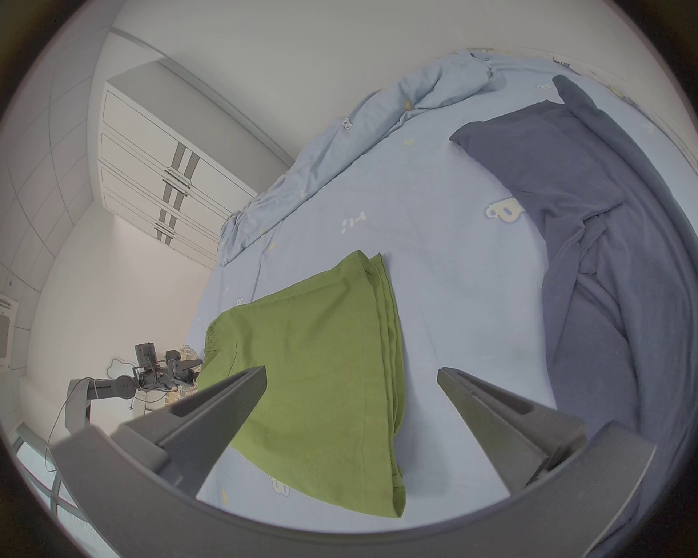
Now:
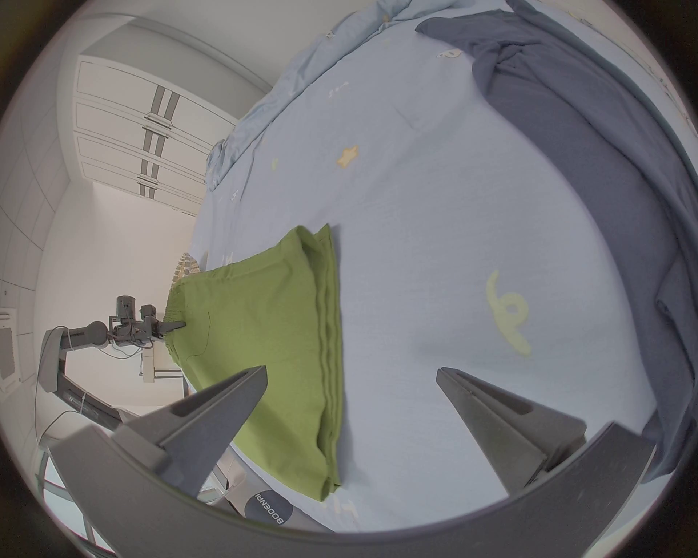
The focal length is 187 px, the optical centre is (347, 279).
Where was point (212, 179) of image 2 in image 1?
[223, 255]
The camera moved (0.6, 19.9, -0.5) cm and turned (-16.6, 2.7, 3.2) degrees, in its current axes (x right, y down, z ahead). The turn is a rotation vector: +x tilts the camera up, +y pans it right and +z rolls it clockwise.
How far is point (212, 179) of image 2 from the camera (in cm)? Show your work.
In image 1: (223, 255)
Lens distortion: too large to triangulate
Depth by eye ≈ 78.5 cm
